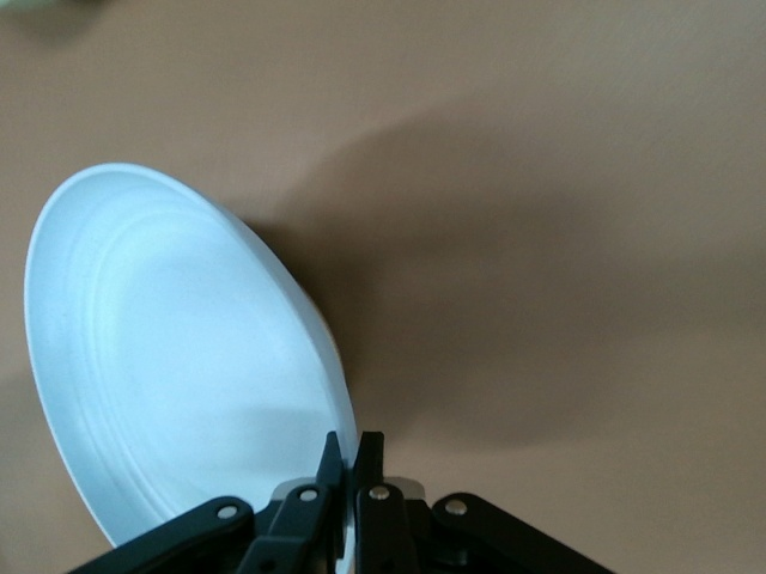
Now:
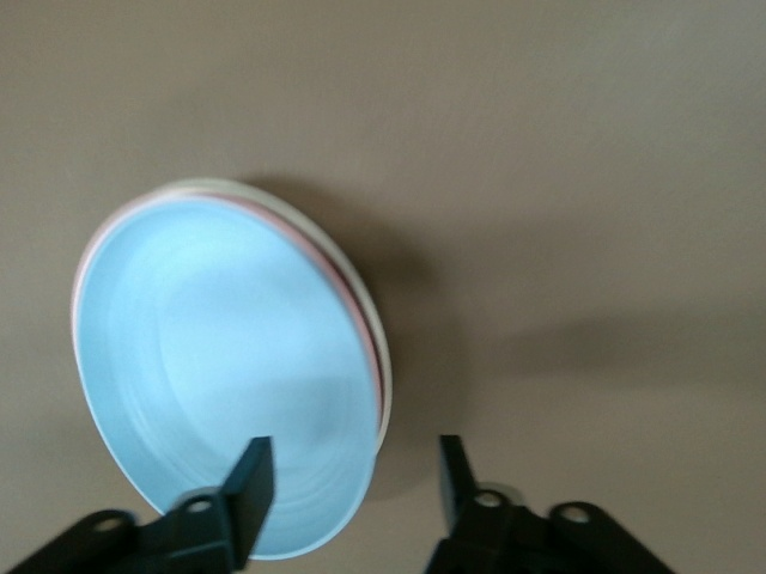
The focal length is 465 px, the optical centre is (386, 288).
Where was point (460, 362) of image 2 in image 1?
[402, 360]
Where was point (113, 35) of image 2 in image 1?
[105, 107]
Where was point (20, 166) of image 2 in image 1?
[35, 215]
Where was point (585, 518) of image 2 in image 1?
on the gripper
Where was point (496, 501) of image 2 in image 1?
on the gripper
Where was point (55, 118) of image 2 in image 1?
[62, 176]
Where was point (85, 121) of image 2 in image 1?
hidden
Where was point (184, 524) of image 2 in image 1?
on the gripper
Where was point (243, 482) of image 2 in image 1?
on the gripper
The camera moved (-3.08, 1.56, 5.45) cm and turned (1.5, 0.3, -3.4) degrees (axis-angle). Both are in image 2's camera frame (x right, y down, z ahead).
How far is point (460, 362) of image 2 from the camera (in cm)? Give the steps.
Match in image 1: (402, 360)
Lens distortion: small
Corrected for the turn = (402, 360) rotated by (-1.5, -0.3, 3.4) degrees = (395, 373)
Disparity in x = 395 − 460 = -65 px
Pixels from centre = 395 − 386 = 9 px
Depth = (focal length × move right − pixels from centre × move ahead) / disparity = (465 × (-3.08) − 9 × 5.45) / (-65) = (-1432.2 − 49.05) / (-65) = -1481.25 / (-65) = 22.8 cm
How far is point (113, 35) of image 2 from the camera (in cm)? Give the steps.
Match in image 1: (105, 107)
Lens distortion: small
Corrected for the turn = (105, 107) rotated by (-1.5, -0.3, 3.4) degrees = (115, 104)
Disparity in y = 104 − 35 = 69 px
Pixels from centre = 104 − 288 = -184 px
Depth = (focal length × move down − pixels from centre × move ahead) / disparity = (465 × 1.56 − (-184) × 5.45) / 69 = (725.4 − (-1002.8)) / 69 = 1728.2 / 69 = 25.0 cm
